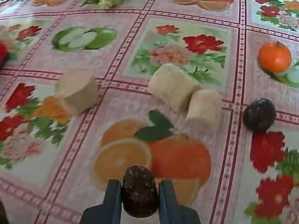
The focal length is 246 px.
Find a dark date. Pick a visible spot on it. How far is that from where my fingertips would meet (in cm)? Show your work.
Where the fingertips would meet: at (139, 194), depth ≈ 12.9 cm
Dark date: at (139, 191), depth ≈ 11.5 cm
Ahead = object depth − fingertip depth = 11.5 − 12.9 = -1.4 cm
Right of the fingertips ≈ 0.0 cm
Down from the fingertips ≈ -0.6 cm
Total distance = √(ahead² + right² + down²) = √((-1.4)² + 0.0² + (-0.6)²) = 1.5 cm
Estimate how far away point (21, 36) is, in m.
0.308
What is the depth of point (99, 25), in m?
0.283
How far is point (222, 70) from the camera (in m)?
0.218
